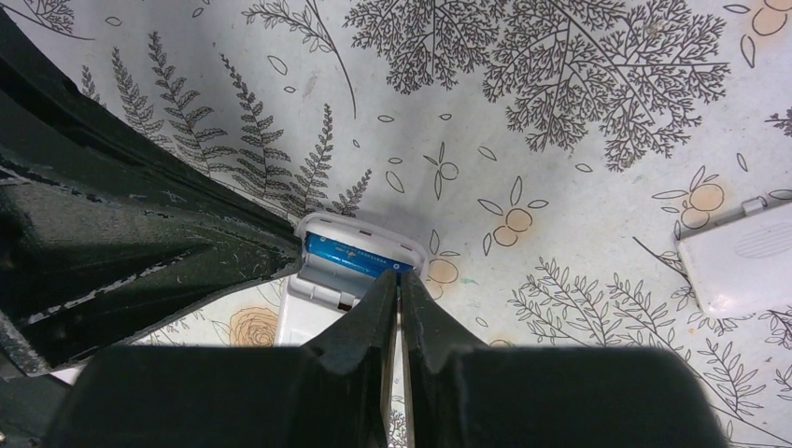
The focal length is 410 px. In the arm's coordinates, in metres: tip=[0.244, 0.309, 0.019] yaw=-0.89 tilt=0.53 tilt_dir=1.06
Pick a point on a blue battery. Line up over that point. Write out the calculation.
Blue battery: at (364, 261)
Going straight down, the gripper lands at: (407, 258)
Gap right in the picture ≈ -0.014 m
Gap up in the picture ≈ 0.004 m
Picture right, in the arm's axes = (cos(yaw), sin(yaw)) = (cos(-0.89), sin(-0.89)) = (0.629, -0.777)
Picture up, in the arm's axes = (-sin(yaw), cos(yaw)) = (0.777, 0.629)
Move = gap right × picture right + gap up × picture up = -0.014 × (0.629, -0.777) + 0.004 × (0.777, 0.629) = (-0.006, 0.013) m
Target = tip + move = (0.244, 0.309) + (-0.006, 0.013) = (0.238, 0.322) m
Distance to move = √((-0.006)² + 0.013²) = 0.014 m
Lined up to begin with (within 0.02 m)? 0.014 < 0.02, so yes
